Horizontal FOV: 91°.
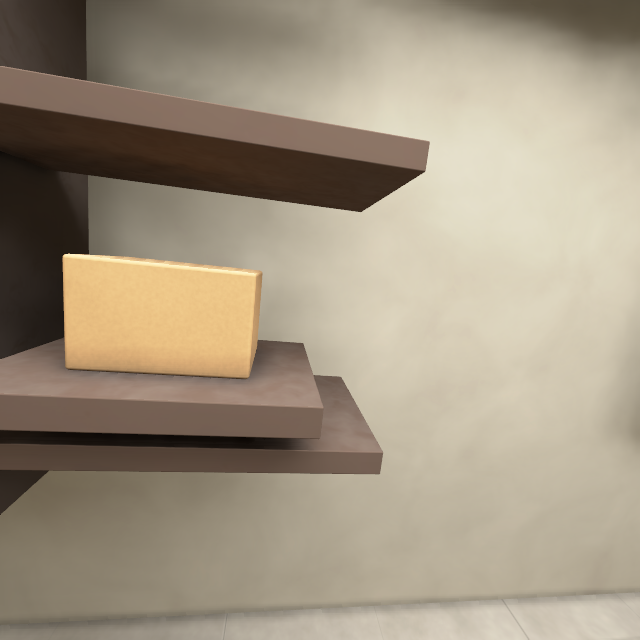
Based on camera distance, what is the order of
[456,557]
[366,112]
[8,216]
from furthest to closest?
[456,557] → [366,112] → [8,216]

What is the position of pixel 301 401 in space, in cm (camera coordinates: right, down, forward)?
(-2.2, 9.5, 36.6)

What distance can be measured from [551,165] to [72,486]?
1988 millimetres

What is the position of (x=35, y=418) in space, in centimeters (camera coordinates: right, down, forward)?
(-28.8, 10.0, 31.8)

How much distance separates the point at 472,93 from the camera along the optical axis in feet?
3.352

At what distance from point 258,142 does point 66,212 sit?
1.771 ft

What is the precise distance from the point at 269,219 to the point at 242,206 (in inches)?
3.59

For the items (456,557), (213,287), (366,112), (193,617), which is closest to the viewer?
(213,287)

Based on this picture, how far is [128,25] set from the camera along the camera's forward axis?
872mm

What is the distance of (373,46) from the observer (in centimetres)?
96.0

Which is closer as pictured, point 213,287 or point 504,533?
point 213,287

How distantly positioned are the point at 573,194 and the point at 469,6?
2.302 feet

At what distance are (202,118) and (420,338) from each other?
98.9 centimetres

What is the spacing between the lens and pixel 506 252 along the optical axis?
3.714ft

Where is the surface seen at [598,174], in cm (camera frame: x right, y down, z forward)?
(99.5, -52.0, 112.6)

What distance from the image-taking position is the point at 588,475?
4.456ft

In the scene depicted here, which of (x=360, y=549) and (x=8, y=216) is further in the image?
(x=360, y=549)

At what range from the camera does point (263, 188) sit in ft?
1.793

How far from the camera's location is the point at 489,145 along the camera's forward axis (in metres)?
1.058

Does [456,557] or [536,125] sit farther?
[456,557]

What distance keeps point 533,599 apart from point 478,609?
0.295 m

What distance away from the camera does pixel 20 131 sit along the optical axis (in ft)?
1.265

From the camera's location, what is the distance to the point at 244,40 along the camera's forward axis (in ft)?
2.998
